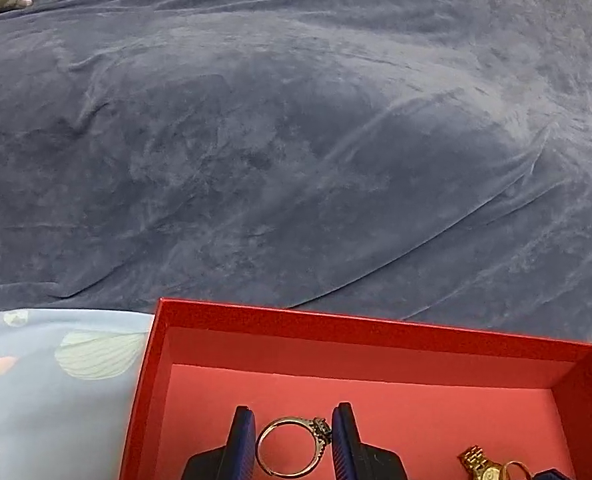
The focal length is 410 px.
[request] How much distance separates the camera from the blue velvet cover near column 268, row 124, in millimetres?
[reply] 551 millimetres
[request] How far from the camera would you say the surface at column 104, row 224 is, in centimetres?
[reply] 61.3 centimetres
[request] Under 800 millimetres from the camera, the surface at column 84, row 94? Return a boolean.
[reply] true
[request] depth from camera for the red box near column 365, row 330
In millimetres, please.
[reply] 176 millimetres
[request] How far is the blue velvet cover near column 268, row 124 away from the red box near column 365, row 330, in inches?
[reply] 16.9 inches
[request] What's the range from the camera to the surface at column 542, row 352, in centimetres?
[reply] 19.0 centimetres
